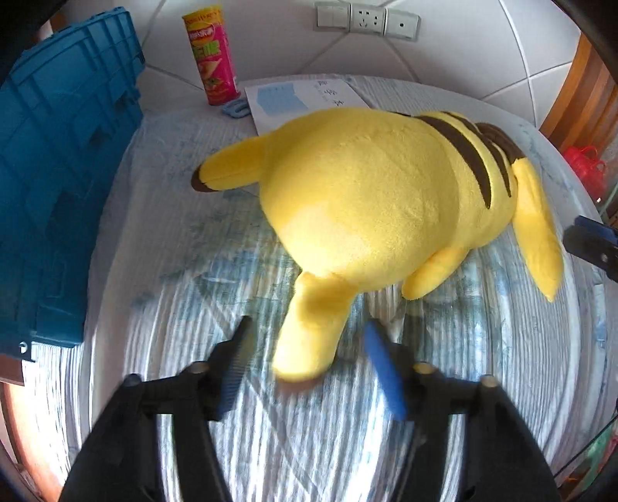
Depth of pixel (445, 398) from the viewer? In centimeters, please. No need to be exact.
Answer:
Estimated at 6 centimeters.
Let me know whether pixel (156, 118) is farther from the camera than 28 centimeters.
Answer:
yep
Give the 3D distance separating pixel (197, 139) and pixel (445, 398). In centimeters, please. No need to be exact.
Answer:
It's about 41 centimeters.
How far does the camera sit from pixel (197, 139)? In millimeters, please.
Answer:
Depth: 309 millimeters.
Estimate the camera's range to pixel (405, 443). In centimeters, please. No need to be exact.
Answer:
It's roughly 15 centimeters from the lens.
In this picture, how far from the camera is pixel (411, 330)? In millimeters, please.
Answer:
Estimated at 191 millimeters.
